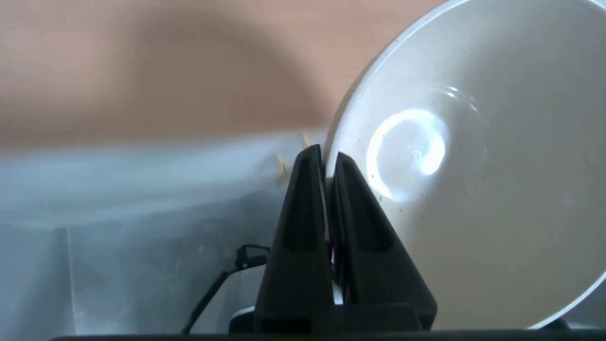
viewer distance to the deep cream bowl near <473, 142> - 16 cm.
the spot at pixel <590, 246> camera range - 14 cm.
the spot at pixel <474, 283> range from camera - 15 cm.
estimated depth of the spot at pixel <453, 103> - 15 cm.
